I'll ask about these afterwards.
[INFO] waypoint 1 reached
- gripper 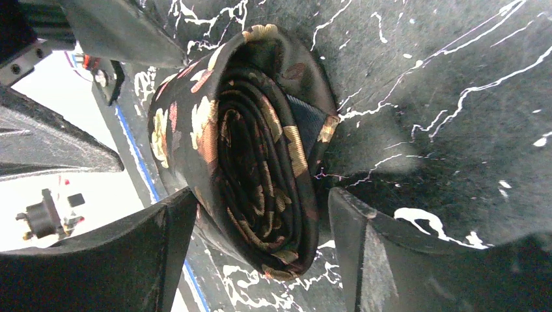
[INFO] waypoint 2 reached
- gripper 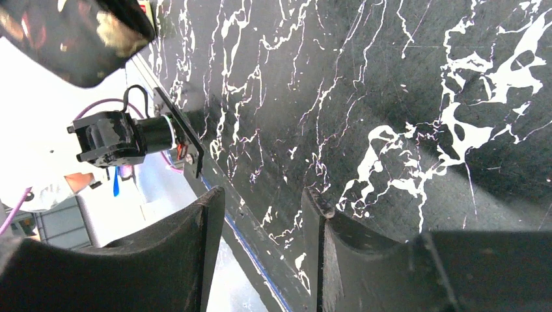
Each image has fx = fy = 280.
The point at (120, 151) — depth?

43.1 cm

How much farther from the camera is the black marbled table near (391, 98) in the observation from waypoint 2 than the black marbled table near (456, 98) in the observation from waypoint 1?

8.1 cm

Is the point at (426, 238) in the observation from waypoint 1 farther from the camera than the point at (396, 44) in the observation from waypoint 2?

nope

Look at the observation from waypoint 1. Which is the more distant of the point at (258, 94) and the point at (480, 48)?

the point at (258, 94)

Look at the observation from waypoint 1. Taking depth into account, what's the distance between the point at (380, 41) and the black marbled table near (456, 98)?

3.7 cm

